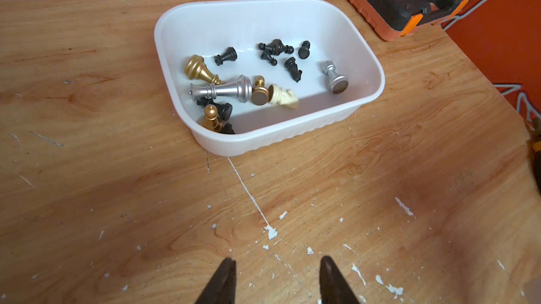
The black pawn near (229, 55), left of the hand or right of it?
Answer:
Left
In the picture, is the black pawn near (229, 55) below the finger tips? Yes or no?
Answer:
No
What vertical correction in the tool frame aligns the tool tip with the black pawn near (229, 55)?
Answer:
Up: 5.9cm
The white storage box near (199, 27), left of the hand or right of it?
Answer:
Left
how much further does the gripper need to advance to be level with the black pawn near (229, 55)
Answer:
24.3cm
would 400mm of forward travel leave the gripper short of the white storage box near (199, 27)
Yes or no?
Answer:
No
